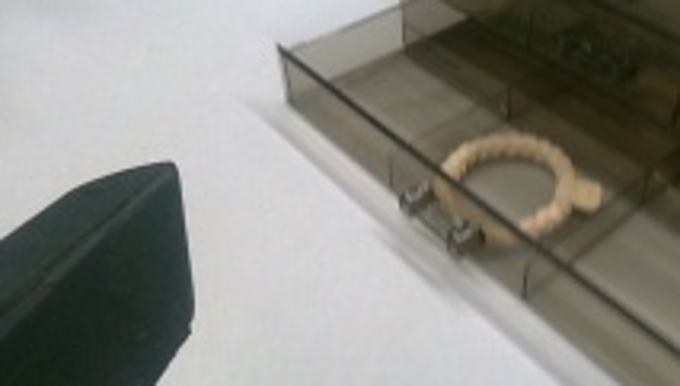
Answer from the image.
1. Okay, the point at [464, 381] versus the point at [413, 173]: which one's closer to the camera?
Going with the point at [464, 381].
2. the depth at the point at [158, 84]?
It's roughly 340 mm from the lens.
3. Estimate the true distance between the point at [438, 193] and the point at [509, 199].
I'd say 37 mm.
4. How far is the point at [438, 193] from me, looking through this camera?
240 mm or so.
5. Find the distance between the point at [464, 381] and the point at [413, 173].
It's about 76 mm.
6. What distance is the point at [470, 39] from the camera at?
344 mm or so.
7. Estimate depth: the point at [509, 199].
It's 262 mm away.
